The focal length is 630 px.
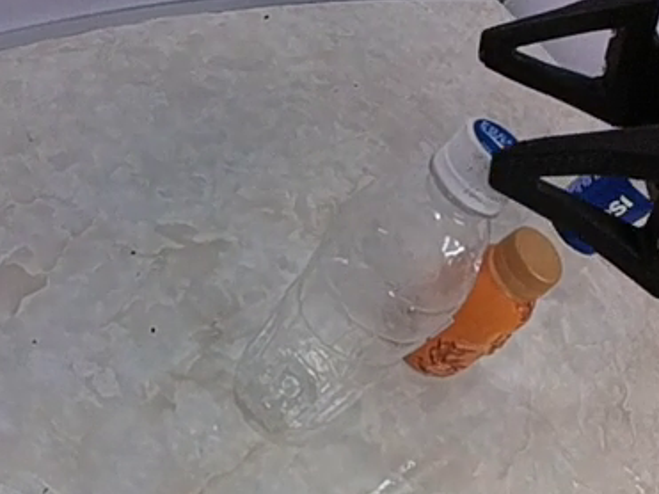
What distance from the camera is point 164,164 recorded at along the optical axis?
0.419 metres

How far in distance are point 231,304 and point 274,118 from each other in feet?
0.591

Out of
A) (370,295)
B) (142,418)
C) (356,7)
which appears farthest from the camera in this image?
(356,7)

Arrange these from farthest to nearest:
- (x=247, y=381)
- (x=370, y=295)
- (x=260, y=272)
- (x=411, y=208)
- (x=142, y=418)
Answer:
(x=260, y=272)
(x=247, y=381)
(x=142, y=418)
(x=370, y=295)
(x=411, y=208)

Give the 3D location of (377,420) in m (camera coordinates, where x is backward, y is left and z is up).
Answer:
(-0.381, -0.031, -0.107)

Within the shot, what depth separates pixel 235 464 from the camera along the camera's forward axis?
1.062 ft

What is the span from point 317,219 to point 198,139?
0.341ft

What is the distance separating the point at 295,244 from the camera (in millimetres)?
430

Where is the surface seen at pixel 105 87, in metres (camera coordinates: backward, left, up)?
(-0.434, 0.163, 0.120)

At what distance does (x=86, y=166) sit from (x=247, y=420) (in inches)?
7.69

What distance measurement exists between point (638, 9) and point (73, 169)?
33.3cm

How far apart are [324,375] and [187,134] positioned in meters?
0.228

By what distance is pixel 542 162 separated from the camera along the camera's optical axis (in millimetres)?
187

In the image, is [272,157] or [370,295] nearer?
[370,295]

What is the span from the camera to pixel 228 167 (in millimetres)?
443

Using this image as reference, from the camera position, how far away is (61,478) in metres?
0.277

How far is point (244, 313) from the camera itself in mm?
381

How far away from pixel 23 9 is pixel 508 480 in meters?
0.517

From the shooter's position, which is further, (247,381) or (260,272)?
(260,272)

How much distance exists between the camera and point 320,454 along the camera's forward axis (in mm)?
351

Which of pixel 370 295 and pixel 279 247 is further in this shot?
pixel 279 247

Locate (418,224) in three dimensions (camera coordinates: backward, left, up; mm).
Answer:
(-232, -33, 8)

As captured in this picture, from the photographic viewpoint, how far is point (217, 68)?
0.499 meters
